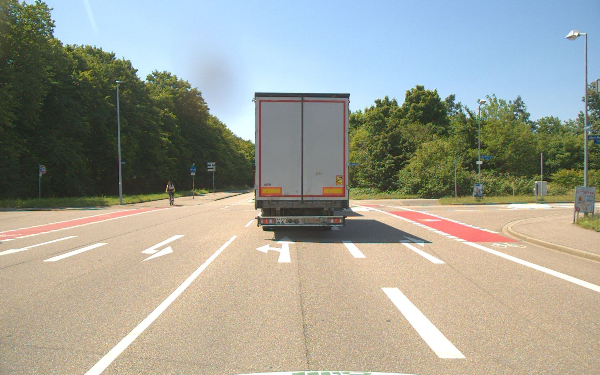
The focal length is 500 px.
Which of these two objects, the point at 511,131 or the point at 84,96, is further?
the point at 84,96

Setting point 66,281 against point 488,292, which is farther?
point 66,281

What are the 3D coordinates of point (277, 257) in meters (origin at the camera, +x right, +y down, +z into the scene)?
(-0.57, 1.44, 10.48)

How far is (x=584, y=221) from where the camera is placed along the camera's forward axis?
15.7m

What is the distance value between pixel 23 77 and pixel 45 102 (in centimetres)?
740

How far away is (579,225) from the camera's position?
628 inches

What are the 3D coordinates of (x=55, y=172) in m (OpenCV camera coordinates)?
(-22.80, -1.01, 46.16)

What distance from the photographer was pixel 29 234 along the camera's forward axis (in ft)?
51.1

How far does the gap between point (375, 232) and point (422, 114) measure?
45001 millimetres

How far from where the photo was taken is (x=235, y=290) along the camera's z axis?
7.19m

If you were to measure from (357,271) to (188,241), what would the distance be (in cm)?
566

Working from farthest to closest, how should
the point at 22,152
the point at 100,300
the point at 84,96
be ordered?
the point at 84,96 → the point at 22,152 → the point at 100,300

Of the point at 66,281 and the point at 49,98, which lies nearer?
the point at 66,281

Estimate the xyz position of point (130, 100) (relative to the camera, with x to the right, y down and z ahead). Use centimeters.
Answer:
(-2009, -921, 5811)

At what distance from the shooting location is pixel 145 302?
6.38 meters

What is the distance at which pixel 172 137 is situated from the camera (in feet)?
257

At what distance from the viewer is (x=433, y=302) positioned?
6.62 m

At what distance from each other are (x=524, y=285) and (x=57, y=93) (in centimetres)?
4830

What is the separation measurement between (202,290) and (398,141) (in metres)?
44.7

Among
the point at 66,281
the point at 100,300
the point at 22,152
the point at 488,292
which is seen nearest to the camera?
the point at 100,300

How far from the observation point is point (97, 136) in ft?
174

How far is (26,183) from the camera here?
4308cm

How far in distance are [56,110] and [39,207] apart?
61.1ft
